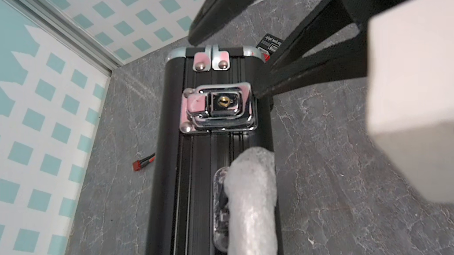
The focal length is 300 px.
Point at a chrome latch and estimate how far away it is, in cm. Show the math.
Pixel: (218, 107)
Edge pixels: (180, 111), (254, 106)
Span in the image = √((254 − 180)² + (111 − 106)²) = 74 px
True span ≈ 4.0 cm
Distance = focal length × true span / span in the image = 300 × 4.0 / 74 = 16.2 cm
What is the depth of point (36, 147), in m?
0.503
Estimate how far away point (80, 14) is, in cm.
57.8
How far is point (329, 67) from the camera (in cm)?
12.8
